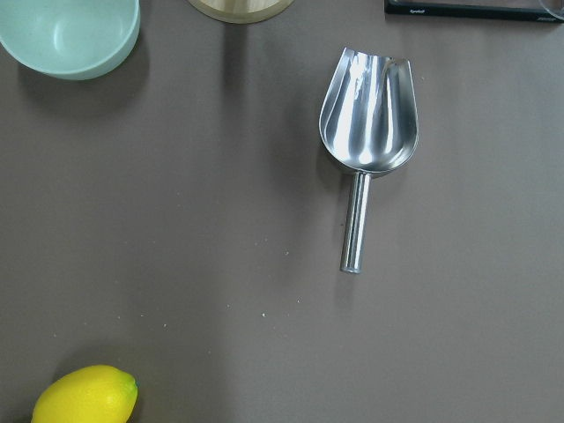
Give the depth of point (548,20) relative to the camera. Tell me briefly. Roughly 0.453 meters.
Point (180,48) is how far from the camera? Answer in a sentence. Point (180,48) sits about 0.437 meters away.
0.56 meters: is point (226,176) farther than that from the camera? No
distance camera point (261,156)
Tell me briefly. About 0.427 meters from the camera.
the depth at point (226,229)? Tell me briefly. Roughly 0.417 meters.
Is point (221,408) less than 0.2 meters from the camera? No
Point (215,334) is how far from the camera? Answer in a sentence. I'd estimate 0.404 meters.
